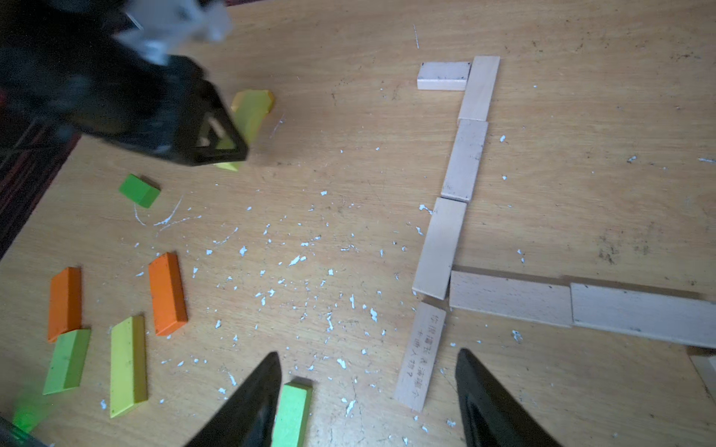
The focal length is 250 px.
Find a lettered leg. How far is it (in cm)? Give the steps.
Location: (420, 357)
Endpoints: (405, 353), (435, 361)
Span in pixels = sqrt((435 - 405)^2 + (361 - 353)^2) = 31 px
True span: about 2.4 cm
Depth = focal length * true span / span in pixels = 250 * 2.4 / 31 = 19.4 cm
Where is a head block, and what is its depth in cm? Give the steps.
Location: (444, 75)
Endpoints: (417, 76), (468, 76)
Span in pixels = 468 - 417 = 51 px
True span: about 5.9 cm
Depth = focal length * true span / span in pixels = 250 * 5.9 / 51 = 28.9 cm
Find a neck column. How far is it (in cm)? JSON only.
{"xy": [465, 158], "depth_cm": 26.2}
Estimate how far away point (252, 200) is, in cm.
32.7
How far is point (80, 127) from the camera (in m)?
0.16
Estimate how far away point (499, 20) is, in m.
0.33
